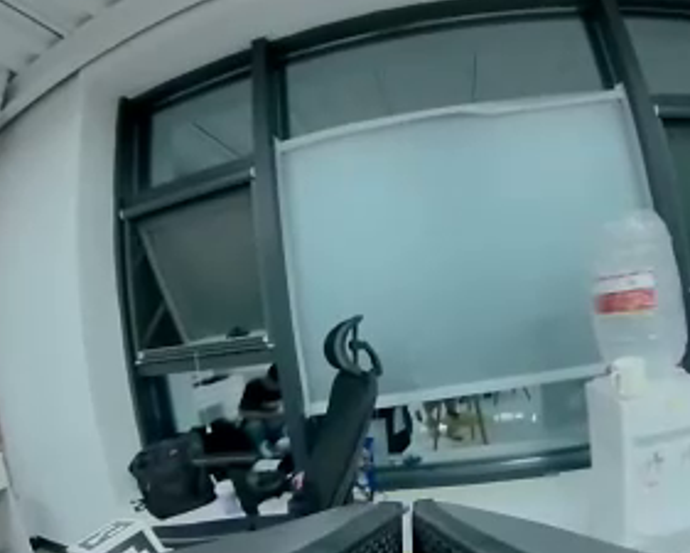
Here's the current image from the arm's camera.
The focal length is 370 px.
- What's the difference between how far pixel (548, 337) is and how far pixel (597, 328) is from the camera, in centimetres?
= 43
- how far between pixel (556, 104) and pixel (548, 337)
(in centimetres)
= 101
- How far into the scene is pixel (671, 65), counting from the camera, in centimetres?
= 129
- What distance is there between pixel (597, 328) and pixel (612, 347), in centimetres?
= 8
